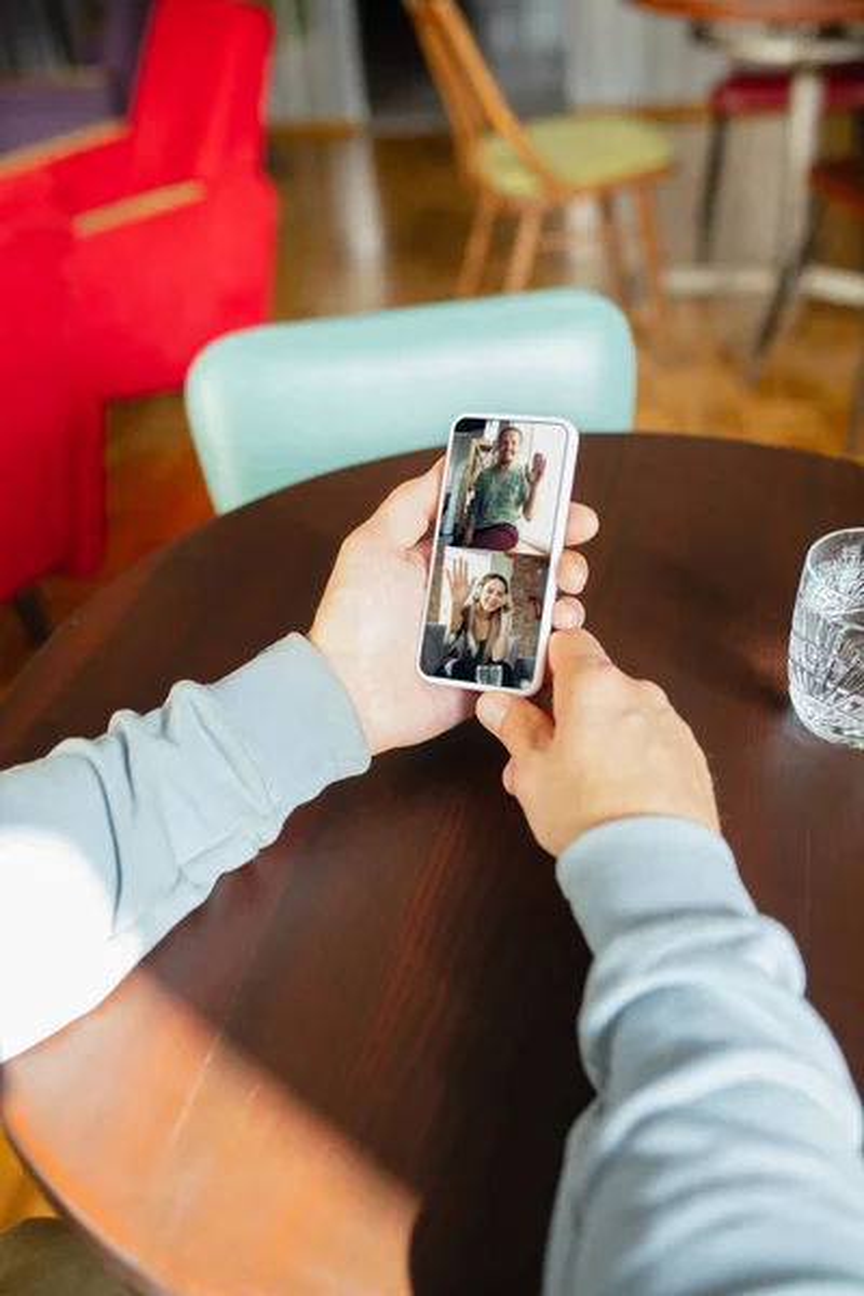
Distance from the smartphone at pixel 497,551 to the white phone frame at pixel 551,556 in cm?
3.0 centimeters.

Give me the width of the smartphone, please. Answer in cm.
6.4 centimeters.

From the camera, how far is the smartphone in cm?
80.1 centimeters.

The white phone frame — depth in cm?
79.0 centimeters.

